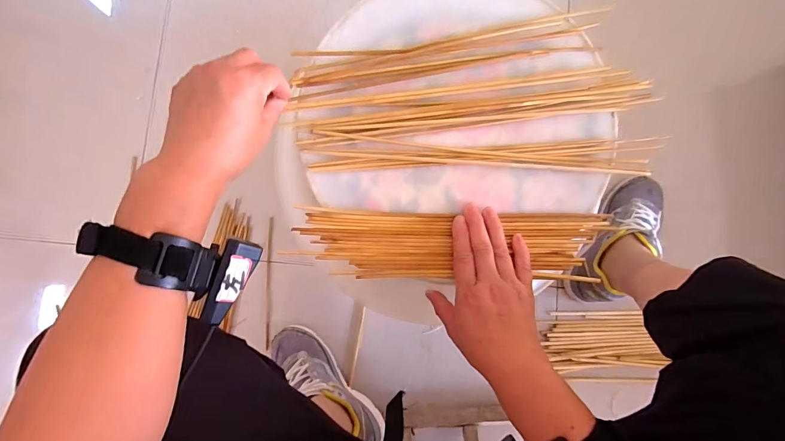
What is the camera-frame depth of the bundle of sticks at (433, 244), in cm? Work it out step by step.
Edges: (293, 231), (595, 238)
True span across the line of sight ≈ 30.8 cm
Span in the image = √((595 − 293)² + (238 − 231)²) = 302 px
Focal length ≈ 370 px
Depth = focal length × true span / span in the image = 370 × 30.8 / 302 = 37.7 cm
